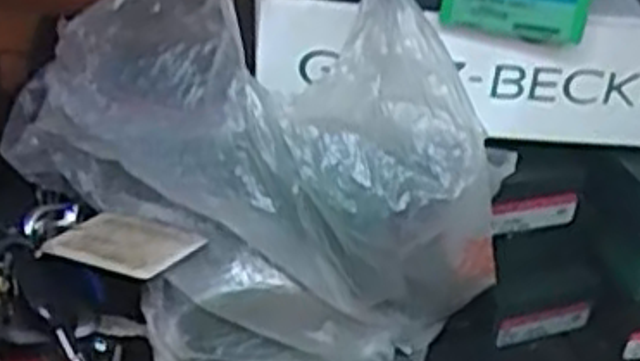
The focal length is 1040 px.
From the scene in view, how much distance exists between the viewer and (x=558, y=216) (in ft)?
1.640

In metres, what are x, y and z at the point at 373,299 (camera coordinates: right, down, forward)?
(0.023, 0.052, 0.451)

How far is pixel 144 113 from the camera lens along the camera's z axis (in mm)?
420

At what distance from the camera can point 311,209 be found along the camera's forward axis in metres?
0.413

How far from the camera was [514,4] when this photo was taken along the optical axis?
0.424 meters

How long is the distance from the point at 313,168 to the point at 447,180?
0.054 metres

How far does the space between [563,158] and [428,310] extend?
0.095m

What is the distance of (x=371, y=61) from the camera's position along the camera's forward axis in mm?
397

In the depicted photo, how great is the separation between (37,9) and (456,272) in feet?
1.129

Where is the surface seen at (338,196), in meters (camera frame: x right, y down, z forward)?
(0.008, 0.006, 0.412)

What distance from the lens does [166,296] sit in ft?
1.480

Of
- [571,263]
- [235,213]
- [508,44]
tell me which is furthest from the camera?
[571,263]

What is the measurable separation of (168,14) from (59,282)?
4.87 inches

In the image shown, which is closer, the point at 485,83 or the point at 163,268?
the point at 163,268

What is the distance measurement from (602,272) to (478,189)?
13.4cm

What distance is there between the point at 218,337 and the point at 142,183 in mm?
74

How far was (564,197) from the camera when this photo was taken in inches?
19.47

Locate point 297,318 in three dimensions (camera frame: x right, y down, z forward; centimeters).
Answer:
(-1.0, 6.0, 45.1)

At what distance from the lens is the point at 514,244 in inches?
19.89

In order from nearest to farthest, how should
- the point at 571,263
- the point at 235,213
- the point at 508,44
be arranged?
the point at 235,213 < the point at 508,44 < the point at 571,263

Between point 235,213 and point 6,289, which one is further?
point 6,289

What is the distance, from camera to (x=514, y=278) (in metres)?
0.520

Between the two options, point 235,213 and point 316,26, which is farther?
point 316,26
